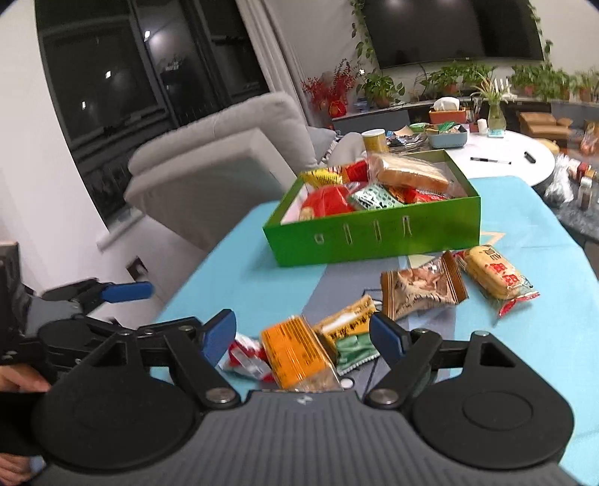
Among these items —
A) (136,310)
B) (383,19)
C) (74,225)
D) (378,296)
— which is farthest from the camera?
(383,19)

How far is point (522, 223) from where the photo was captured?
30.1 centimetres

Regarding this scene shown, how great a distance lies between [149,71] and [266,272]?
4.909 ft

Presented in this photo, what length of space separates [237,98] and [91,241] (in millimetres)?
1572

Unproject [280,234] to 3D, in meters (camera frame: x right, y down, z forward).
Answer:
(-0.028, -0.018, 0.364)

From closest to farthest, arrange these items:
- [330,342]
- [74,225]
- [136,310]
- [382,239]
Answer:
1. [330,342]
2. [382,239]
3. [74,225]
4. [136,310]

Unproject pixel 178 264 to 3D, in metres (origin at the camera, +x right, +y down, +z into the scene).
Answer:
(-0.632, 0.086, 1.318)

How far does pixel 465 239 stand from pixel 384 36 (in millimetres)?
2427

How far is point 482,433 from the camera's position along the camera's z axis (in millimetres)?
37

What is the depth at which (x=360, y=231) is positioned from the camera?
331 millimetres

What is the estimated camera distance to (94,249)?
898 mm

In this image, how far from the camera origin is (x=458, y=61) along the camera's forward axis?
5.554 feet

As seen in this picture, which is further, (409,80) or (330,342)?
(409,80)

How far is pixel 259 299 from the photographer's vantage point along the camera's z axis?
358mm

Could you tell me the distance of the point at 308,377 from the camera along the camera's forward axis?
0.20 metres

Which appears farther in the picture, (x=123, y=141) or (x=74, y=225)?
(x=123, y=141)

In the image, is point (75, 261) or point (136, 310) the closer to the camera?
point (75, 261)

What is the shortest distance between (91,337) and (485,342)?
0.22 metres

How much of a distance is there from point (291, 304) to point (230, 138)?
434 mm

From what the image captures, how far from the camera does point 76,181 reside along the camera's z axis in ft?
2.67

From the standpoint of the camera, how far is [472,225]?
0.936ft

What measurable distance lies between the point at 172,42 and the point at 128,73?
0.50 meters

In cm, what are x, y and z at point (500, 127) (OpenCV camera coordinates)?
(84.5, -51.4, 87.8)
